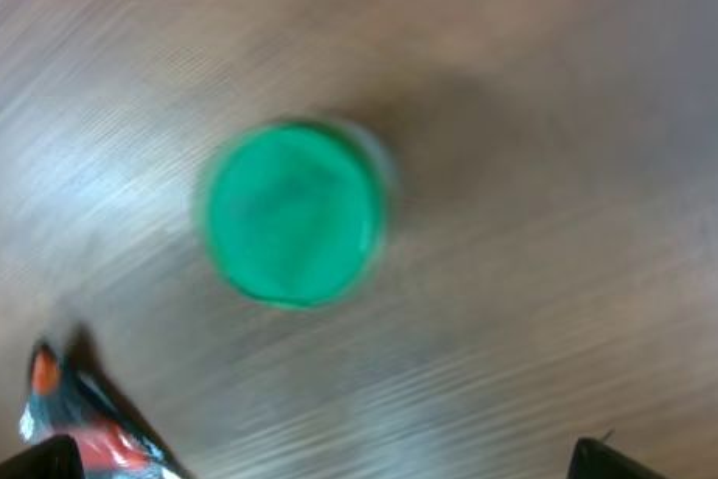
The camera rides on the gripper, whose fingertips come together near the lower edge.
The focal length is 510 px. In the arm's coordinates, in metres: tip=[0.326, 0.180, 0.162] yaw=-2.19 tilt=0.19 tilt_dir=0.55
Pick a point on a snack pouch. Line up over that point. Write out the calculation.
Snack pouch: at (98, 448)
Spot straight below the gripper: (387, 227)
Error right in the picture ≈ -0.172 m
Error up in the picture ≈ -0.147 m
Picture right, in the arm's axes = (cos(yaw), sin(yaw)) = (cos(-2.19), sin(-2.19)) = (-0.580, -0.814)
Picture up, in the arm's axes = (-sin(yaw), cos(yaw)) = (0.814, -0.580)
Move = error right × picture right + error up × picture up = -0.172 × (-0.580, -0.814) + (-0.147) × (0.814, -0.580) = (-0.020, 0.225) m
New position = tip + move = (0.326, 0.180) + (-0.020, 0.225) = (0.306, 0.405) m
Distance to move = √((-0.020)² + 0.225²) = 0.226 m
Lined up already (within 0.02 m)? 0.226 ≥ 0.02, so no
